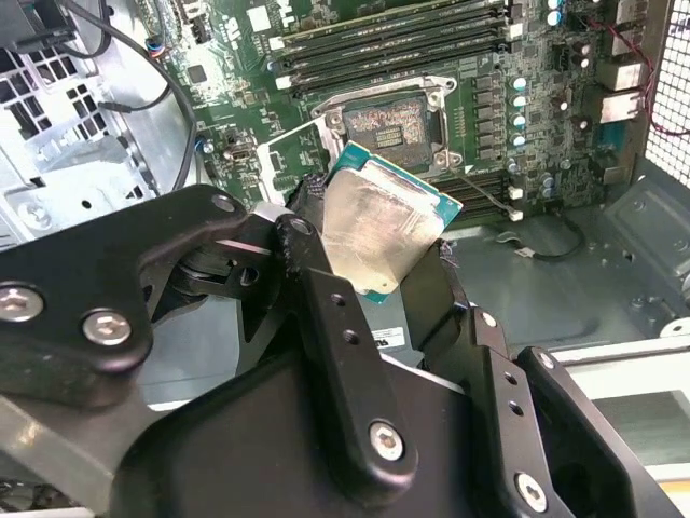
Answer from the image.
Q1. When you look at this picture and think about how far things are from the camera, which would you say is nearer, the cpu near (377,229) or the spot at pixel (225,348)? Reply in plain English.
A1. The cpu near (377,229), it seems.

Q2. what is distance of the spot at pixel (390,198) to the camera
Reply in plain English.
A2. Looks like 13.9 cm.

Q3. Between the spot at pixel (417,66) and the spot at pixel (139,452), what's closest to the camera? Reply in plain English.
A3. The nearer one is the spot at pixel (139,452).

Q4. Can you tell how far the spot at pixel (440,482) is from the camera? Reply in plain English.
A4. Approximately 6.8 cm.

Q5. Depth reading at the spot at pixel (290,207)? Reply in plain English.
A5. Roughly 13.9 cm from the viewpoint.

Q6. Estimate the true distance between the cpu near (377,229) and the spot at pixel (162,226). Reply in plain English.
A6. Straight line: 7.7 cm.

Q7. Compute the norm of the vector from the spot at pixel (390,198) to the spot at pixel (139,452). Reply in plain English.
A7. It's about 10.5 cm.

